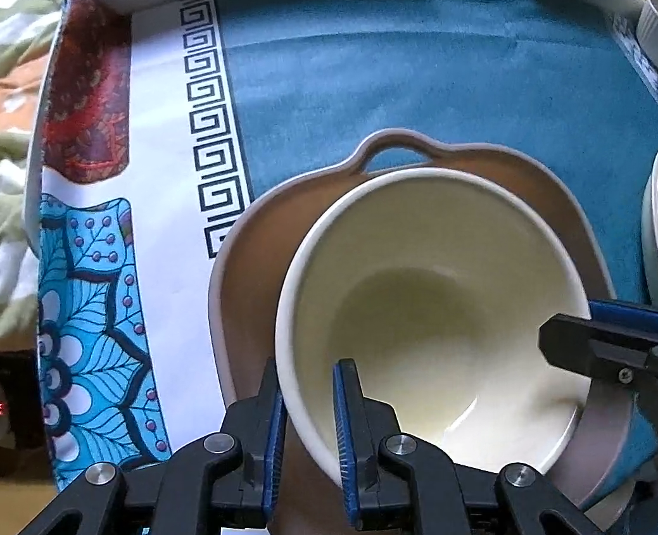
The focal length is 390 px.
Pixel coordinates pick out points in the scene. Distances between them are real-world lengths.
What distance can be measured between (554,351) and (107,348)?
0.627 ft

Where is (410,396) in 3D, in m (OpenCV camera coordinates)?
(0.033, 0.052, 0.150)

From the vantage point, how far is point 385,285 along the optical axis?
14.9 cm

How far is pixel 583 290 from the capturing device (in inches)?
4.84

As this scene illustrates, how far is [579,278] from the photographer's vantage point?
123mm

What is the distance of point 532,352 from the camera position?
137mm

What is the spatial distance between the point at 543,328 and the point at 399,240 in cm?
6.2

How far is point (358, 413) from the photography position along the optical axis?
92 millimetres

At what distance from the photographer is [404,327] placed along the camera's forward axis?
154mm

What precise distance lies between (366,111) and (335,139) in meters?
0.028

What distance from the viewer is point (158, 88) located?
205mm

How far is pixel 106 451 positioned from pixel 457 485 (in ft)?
0.534

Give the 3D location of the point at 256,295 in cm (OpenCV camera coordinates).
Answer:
(-2.4, 0.9, 12.9)

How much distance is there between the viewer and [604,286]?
0.130 metres

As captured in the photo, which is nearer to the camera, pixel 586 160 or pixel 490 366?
pixel 490 366

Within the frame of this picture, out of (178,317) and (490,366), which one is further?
(178,317)

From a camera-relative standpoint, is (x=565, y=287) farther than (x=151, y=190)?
No
